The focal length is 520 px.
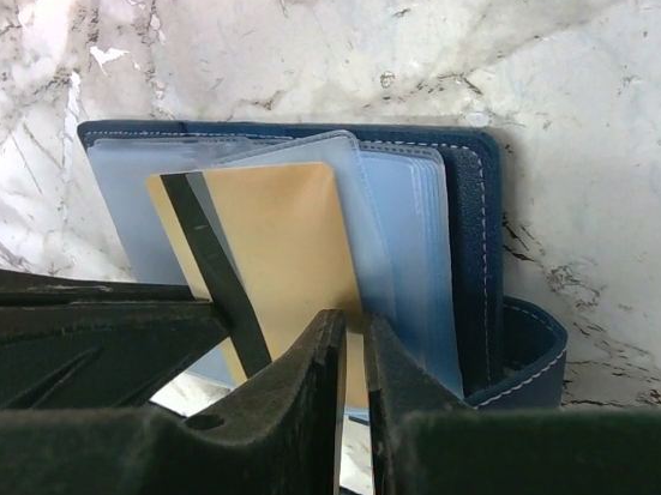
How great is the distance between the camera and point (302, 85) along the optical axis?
13.4cm

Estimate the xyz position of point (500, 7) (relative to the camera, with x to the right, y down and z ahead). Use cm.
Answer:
(3.3, -4.6, 9.7)

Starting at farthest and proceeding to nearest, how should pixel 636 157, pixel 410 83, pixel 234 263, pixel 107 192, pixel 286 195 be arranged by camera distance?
pixel 107 192 → pixel 234 263 → pixel 286 195 → pixel 410 83 → pixel 636 157

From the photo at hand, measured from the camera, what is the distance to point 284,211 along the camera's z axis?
140mm

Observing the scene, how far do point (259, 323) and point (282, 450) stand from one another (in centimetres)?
10.4

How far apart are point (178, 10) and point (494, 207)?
104 mm

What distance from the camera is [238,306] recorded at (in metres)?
0.167

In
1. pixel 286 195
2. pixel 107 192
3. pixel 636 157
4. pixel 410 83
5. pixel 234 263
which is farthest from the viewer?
pixel 107 192

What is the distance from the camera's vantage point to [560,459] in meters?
0.030

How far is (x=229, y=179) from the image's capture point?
0.144 meters

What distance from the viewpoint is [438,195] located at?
0.113 meters

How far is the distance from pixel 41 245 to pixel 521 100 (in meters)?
0.264

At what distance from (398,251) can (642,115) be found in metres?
0.060

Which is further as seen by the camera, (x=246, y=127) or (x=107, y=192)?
(x=107, y=192)

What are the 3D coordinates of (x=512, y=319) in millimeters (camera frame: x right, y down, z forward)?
(45, 18, 123)

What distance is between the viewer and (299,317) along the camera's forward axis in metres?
0.157

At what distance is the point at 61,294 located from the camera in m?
0.151

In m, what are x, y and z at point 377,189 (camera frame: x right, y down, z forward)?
(0.011, -0.014, 0.123)

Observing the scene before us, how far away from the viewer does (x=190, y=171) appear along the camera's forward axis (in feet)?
0.497

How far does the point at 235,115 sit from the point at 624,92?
103 millimetres

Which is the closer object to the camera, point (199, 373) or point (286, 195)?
point (286, 195)

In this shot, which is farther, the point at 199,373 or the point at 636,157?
the point at 199,373

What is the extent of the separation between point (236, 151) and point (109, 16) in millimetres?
66
